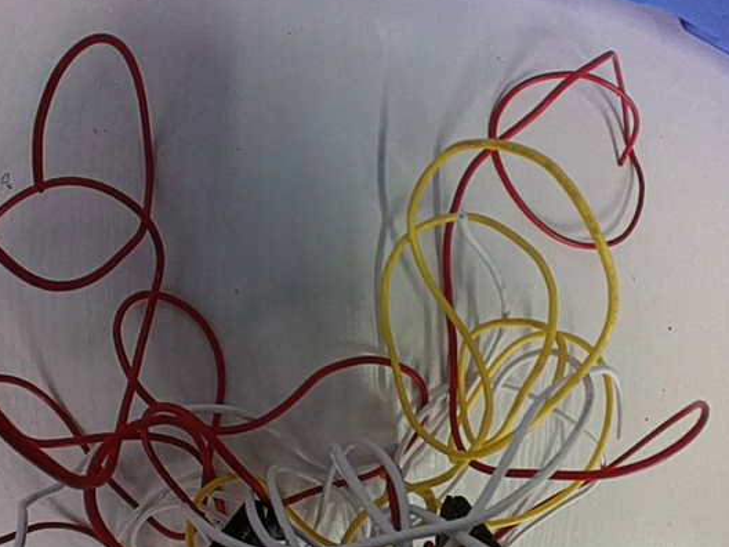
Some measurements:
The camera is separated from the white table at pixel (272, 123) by 11.1 cm.
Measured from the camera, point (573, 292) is 13.1 cm away.
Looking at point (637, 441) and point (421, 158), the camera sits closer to point (421, 158).
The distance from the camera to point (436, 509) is 12.1 cm.
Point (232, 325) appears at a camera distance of 11.0 cm.
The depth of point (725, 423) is 15.4 cm.
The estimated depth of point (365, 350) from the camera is 11.8 cm.
